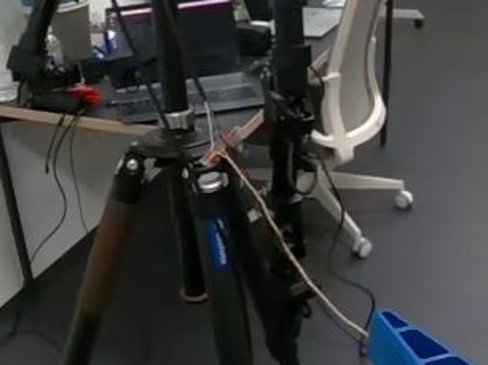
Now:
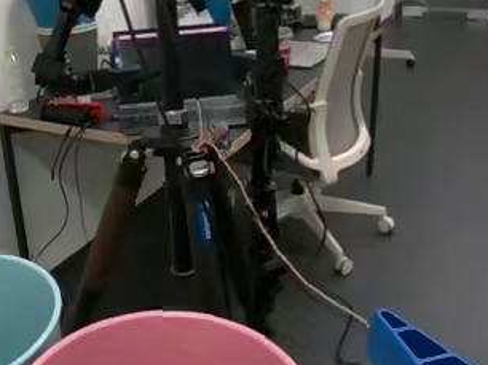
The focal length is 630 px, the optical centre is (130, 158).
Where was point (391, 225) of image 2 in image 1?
[409, 199]
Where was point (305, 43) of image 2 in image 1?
[314, 10]
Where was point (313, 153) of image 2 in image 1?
[327, 130]
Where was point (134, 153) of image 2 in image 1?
[132, 163]
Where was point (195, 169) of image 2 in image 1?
[205, 183]
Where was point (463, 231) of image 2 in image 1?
[487, 204]
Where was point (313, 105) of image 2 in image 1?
[326, 78]
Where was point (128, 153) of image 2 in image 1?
[125, 163]
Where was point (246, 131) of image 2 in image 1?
[258, 113]
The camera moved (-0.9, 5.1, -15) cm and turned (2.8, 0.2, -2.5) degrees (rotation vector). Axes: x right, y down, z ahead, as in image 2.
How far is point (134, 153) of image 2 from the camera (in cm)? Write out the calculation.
Match in image 1: (132, 163)
Lens distortion: small
With the camera's turn undone = (132, 163) rotated by (-2.8, -0.2, 2.5) degrees = (129, 194)
Parallax in y = 194 - 153 = 41 px
Pixels from centre = 194 - 158 = 36 px
Depth = (focal length × move down - pixels from centre × move ahead) / parallax = (630 × 5.1 - 36 × (-15)) / 41 = (3213 - (-540)) / 41 = 3753 / 41 = 91.5 cm
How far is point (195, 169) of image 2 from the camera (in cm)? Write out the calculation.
Match in image 1: (205, 183)
Lens distortion: small
With the camera's turn undone = (205, 183) rotated by (-2.8, -0.2, 2.5) degrees = (201, 217)
Parallax in y = 217 - 169 = 48 px
Pixels from centre = 217 - 158 = 59 px
Depth = (focal length × move down - pixels from centre × move ahead) / parallax = (630 × 5.1 - 59 × (-15)) / 48 = (3213 - (-885)) / 48 = 4098 / 48 = 85.4 cm
